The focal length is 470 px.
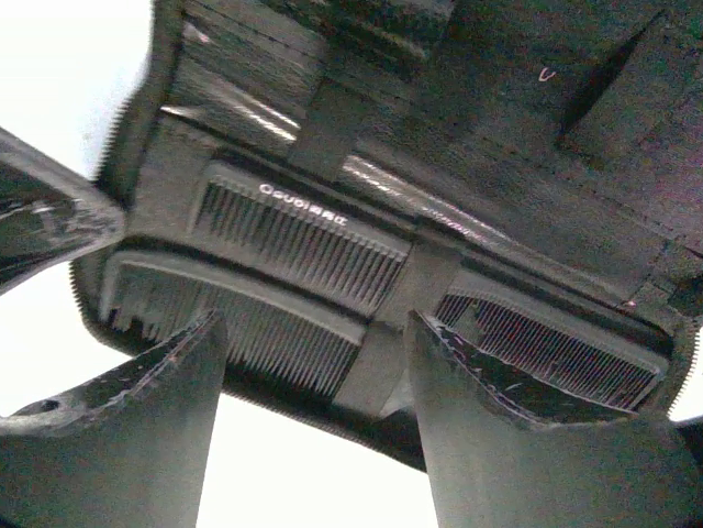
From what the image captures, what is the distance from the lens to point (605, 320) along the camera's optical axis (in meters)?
0.178

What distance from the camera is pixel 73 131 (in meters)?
0.151

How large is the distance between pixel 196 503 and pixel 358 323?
82 millimetres

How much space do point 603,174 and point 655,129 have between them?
1.8 cm

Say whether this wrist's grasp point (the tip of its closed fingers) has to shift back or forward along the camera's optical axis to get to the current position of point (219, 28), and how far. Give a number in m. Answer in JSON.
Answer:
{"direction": "back", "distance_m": 0.019}

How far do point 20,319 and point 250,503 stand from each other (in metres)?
0.119

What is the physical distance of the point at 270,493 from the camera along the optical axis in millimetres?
198

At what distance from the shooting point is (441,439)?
0.104 m

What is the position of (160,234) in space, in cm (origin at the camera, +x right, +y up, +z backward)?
(-6.4, 1.0, -15.5)

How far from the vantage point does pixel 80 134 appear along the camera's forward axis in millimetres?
152

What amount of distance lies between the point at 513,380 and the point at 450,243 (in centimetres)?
7.8

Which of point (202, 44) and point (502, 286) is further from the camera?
point (502, 286)

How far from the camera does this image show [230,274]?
0.523 feet

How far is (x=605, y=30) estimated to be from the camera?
0.129 m

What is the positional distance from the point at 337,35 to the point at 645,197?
110mm

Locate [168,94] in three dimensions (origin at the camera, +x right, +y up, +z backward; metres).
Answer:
(-0.056, 0.052, -0.139)

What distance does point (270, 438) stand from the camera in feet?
0.625

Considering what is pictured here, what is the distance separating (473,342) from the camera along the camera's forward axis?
0.178 m

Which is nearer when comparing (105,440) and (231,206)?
(105,440)

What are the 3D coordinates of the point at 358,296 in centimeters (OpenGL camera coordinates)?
(0.2, -1.1, -16.6)

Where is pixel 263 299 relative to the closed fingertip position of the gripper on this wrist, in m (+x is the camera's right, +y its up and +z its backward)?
(-0.019, 0.005, -0.014)

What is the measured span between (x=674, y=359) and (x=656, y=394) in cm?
1.5

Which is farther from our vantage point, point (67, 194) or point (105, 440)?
point (67, 194)

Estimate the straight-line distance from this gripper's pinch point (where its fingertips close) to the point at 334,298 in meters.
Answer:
0.019

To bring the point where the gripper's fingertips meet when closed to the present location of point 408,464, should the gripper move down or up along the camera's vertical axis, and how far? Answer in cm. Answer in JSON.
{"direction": "down", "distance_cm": 6.2}

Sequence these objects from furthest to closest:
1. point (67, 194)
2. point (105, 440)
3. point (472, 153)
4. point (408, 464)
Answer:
point (408, 464)
point (472, 153)
point (67, 194)
point (105, 440)

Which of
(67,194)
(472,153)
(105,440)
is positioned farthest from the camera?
(472,153)
